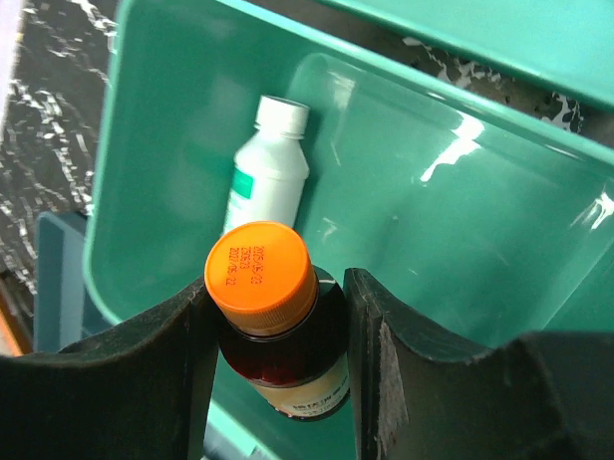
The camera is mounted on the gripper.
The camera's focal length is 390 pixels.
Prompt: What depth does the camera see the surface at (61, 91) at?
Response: About 37.5 cm.

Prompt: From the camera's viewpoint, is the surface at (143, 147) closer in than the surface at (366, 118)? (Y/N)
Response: Y.

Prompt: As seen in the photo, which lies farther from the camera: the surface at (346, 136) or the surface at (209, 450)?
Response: The surface at (209, 450).

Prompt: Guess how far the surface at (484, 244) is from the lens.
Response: About 21.8 cm.

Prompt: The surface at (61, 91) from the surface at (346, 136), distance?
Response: About 30.3 cm.

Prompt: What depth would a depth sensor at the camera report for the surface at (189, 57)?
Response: About 18.6 cm.

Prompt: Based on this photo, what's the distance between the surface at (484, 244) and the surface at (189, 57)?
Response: About 18.2 cm.

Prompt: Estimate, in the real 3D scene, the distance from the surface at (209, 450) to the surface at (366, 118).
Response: About 34.4 cm.

